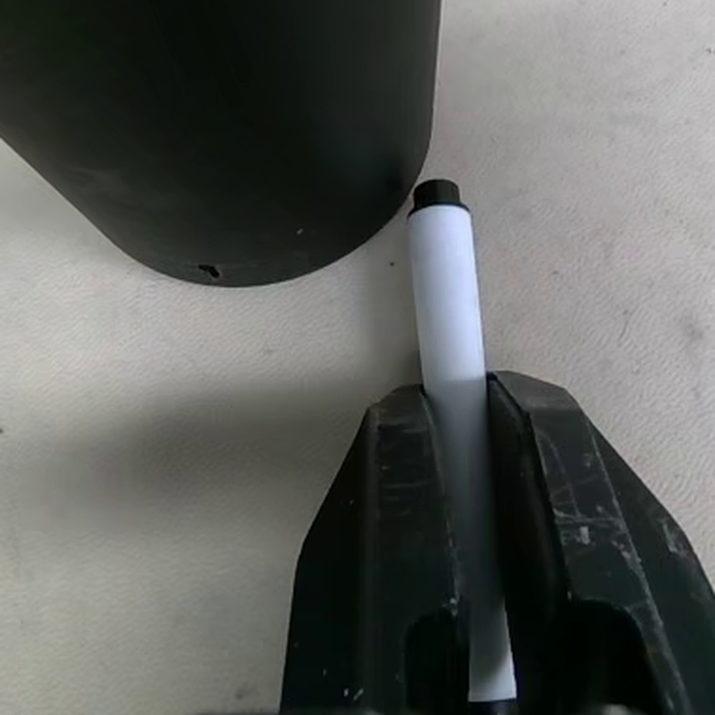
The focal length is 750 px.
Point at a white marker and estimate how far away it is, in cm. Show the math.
Location: (441, 292)
Edges: (435, 180), (484, 701)
Size in the image = sqrt((484 - 435)**2 + (701 - 180)**2) = 523 px
Real size ~ 7.1 cm
Depth = focal length * real size / size in the image = 750 * 7.1 / 523 = 10.2 cm
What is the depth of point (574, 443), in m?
0.08
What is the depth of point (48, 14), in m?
0.06
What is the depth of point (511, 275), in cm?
11.2
